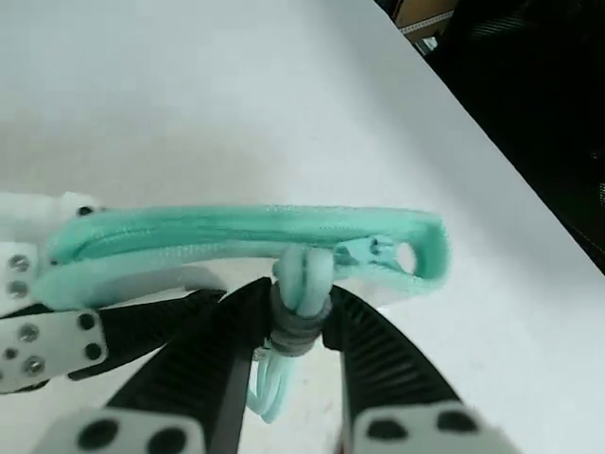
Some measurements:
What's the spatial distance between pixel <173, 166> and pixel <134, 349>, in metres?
Estimated: 0.218 m.
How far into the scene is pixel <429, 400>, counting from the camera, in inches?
Maybe 3.3 in.
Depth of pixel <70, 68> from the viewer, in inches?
Maybe 13.9 in.
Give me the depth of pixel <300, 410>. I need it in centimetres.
Looks like 31.1 cm.
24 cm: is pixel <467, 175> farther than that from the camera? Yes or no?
Yes
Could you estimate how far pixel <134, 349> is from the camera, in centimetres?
15.6 cm.
